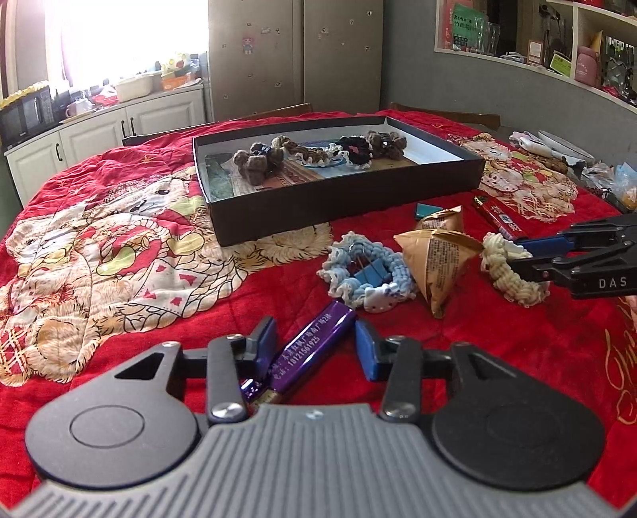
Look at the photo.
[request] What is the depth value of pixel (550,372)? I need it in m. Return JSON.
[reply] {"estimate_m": 0.131}
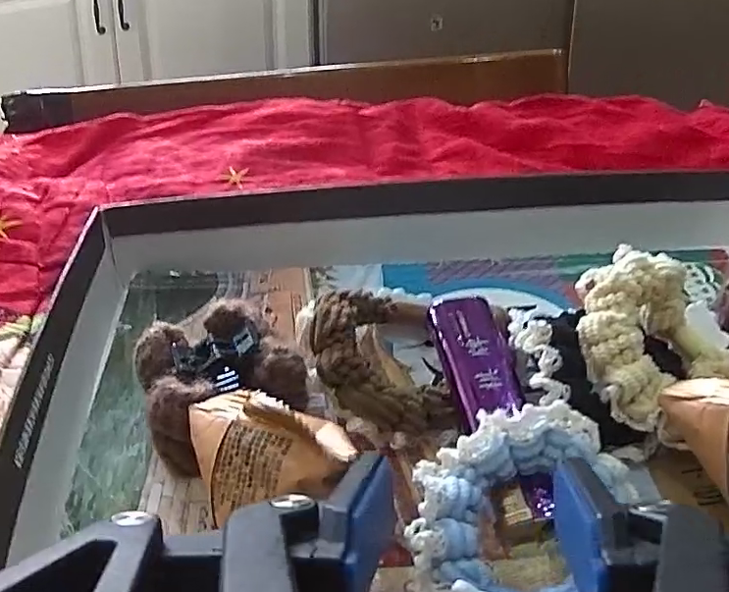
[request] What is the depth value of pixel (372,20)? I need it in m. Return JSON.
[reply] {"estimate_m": 1.218}
